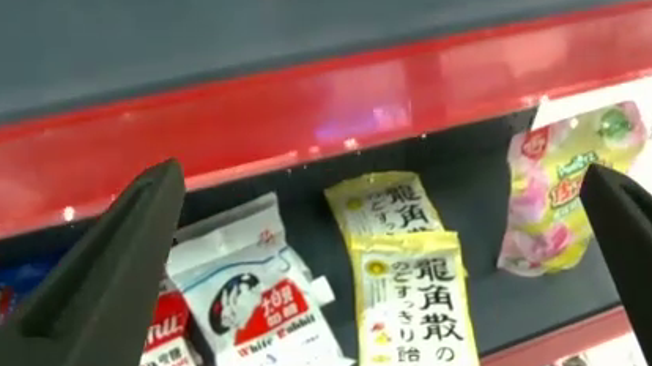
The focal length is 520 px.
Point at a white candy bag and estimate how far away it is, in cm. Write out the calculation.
Location: (238, 272)
Endpoints: (205, 336), (309, 289)
Span in pixels = √((309 − 205)² + (336 − 289)²) = 114 px
True span ≈ 11.8 cm
Distance = focal length × true span ÷ span in pixels = 520 × 11.8 ÷ 114 = 53.8 cm
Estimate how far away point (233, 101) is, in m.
0.210
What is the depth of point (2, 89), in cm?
19.7
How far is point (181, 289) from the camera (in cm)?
55.1
